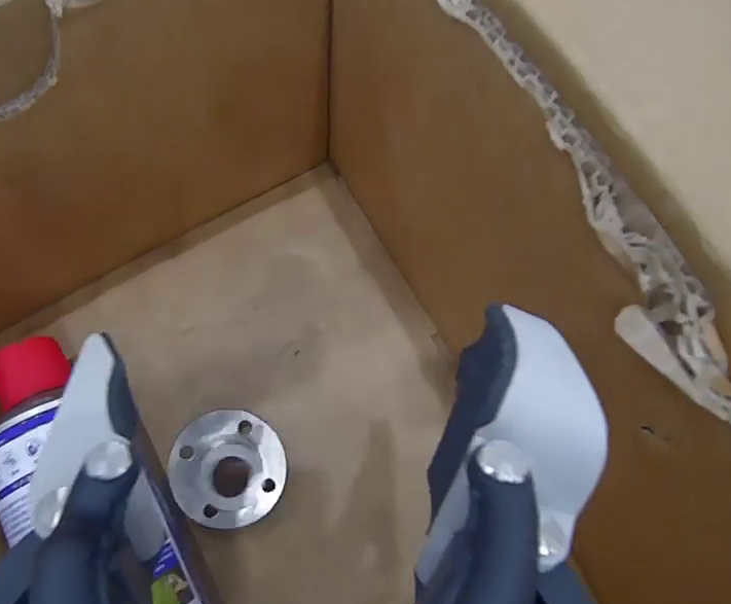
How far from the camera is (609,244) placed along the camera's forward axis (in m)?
0.119

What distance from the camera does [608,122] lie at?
0.111m

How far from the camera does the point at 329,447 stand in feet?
0.781

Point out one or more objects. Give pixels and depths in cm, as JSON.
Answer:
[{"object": "spray can", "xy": [26, 416], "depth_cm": 17.1}, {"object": "box", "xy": [217, 117], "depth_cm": 19.3}, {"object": "metal flange", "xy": [227, 470], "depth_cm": 22.8}]

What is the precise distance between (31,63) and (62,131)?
2.7 centimetres

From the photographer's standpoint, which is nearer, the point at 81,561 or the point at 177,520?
the point at 81,561

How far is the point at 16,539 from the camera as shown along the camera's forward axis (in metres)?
0.162

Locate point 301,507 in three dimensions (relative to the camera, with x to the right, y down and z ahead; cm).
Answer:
(-3.2, 10.1, 22.9)

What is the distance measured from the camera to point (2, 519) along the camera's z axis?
0.539 feet

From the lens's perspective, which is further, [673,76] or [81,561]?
[673,76]

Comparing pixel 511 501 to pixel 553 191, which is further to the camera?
pixel 553 191

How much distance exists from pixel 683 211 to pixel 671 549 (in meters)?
0.107

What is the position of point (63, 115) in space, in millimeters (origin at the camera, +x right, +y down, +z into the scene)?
(-100, -62, 149)

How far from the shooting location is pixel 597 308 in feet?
0.435

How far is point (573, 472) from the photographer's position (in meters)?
0.085

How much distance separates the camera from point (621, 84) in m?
0.111

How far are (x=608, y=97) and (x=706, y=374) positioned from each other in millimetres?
62

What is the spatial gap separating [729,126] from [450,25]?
66 mm
